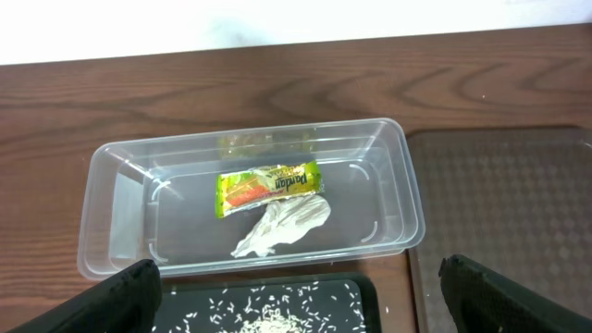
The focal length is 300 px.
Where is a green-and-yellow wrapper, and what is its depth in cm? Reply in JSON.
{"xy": [268, 188], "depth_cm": 37.0}
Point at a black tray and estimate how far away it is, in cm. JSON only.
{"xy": [364, 287], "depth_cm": 35.4}
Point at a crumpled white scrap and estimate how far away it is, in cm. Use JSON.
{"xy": [281, 227], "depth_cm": 34.8}
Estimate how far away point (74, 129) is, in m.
0.430
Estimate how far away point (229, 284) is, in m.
0.356
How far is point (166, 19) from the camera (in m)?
0.415
